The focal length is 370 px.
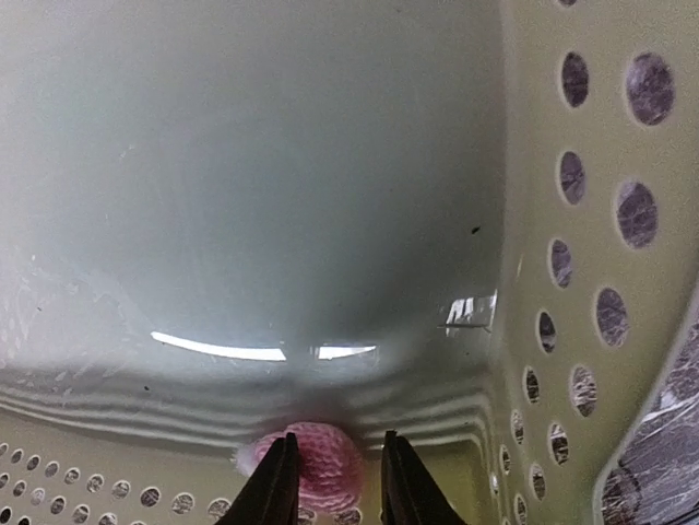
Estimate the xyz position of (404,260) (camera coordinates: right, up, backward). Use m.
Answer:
(0.015, 0.001, -0.083)

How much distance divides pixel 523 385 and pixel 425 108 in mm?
66

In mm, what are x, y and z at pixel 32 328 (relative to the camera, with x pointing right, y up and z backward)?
(-114, -24, -105)

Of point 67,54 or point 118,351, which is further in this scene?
point 118,351

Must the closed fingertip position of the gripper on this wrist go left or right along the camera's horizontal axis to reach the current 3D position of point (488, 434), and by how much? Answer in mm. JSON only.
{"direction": "right", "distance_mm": 45}

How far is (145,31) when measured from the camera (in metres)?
0.061

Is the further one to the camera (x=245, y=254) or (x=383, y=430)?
(x=383, y=430)

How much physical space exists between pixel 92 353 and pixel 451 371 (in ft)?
0.381

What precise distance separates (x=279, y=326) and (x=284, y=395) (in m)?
0.027

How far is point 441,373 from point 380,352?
0.063ft

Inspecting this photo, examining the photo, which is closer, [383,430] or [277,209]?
[277,209]

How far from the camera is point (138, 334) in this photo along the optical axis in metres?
0.100

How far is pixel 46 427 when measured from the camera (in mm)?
131

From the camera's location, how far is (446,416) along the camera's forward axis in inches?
4.18

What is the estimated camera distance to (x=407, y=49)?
0.062 metres

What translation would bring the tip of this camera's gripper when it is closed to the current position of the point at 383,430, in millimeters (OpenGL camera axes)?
(14, -1, -17)

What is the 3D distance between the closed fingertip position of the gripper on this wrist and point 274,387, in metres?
0.027

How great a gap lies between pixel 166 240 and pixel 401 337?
0.208 ft

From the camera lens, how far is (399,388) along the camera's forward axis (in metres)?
0.102

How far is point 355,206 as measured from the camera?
7.8 cm

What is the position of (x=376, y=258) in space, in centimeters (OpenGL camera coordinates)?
(0.8, 0.1, -8.3)

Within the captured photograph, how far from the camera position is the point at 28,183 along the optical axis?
0.257 feet

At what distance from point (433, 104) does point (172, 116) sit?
54mm

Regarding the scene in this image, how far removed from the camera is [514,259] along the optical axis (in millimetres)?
79

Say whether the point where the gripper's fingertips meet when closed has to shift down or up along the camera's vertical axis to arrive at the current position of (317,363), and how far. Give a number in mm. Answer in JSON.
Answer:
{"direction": "up", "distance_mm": 25}
